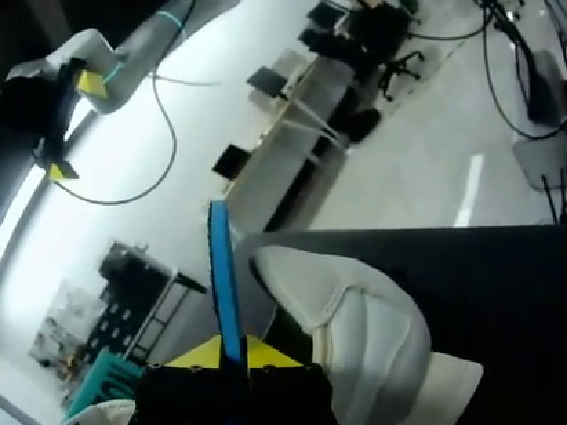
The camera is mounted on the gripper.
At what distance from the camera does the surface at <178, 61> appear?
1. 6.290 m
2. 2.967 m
2. 2.967 m
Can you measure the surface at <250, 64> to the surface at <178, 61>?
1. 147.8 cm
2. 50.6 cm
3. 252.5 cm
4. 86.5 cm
4. 86.5 cm
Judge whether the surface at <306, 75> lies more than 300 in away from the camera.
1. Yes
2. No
2. No
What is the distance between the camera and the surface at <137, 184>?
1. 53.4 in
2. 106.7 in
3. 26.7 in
2. 106.7 in
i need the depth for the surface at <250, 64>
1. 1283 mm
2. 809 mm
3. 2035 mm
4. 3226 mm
4. 3226 mm
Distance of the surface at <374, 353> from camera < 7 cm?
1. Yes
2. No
2. No
